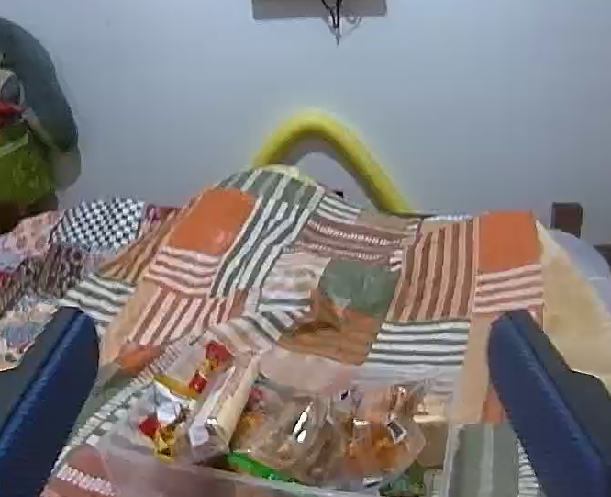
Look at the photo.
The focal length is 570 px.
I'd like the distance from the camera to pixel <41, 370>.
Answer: From where the picture was taken, pixel <41, 370> is about 0.094 m away.
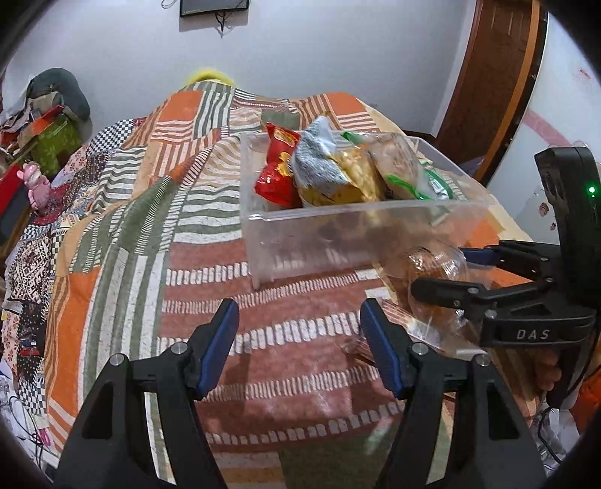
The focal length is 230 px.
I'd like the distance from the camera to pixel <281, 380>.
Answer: From where the picture was taken, pixel <281, 380> is about 0.136 m away.
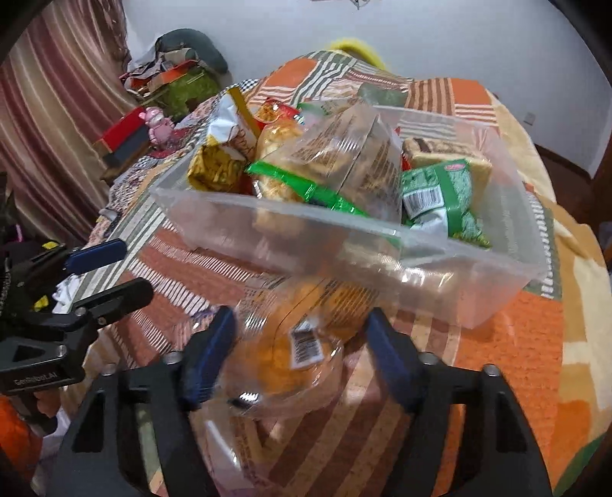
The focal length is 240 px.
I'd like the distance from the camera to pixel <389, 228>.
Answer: From where the picture was taken, pixel <389, 228> is about 0.089 m away.
